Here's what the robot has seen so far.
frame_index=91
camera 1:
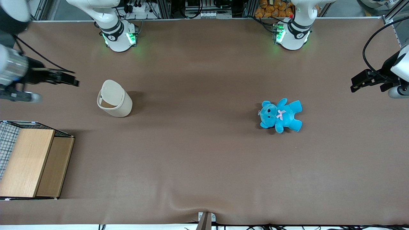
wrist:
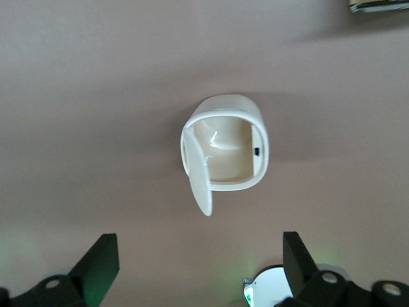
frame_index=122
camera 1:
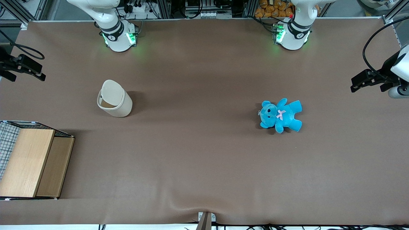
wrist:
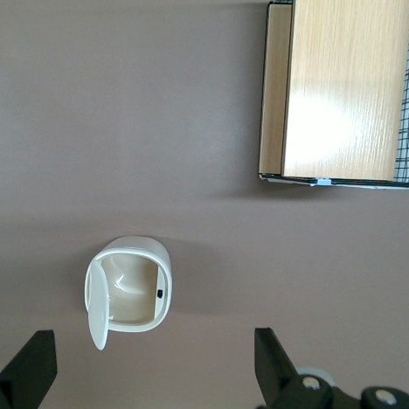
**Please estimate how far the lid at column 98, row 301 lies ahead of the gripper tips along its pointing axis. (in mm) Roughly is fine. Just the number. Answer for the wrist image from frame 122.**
344

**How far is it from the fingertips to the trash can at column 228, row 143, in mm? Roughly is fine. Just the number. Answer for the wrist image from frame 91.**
414

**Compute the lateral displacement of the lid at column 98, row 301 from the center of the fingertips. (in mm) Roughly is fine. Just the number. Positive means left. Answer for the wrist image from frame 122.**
+116

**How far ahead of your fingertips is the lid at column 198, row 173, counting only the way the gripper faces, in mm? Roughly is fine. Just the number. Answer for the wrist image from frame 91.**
266

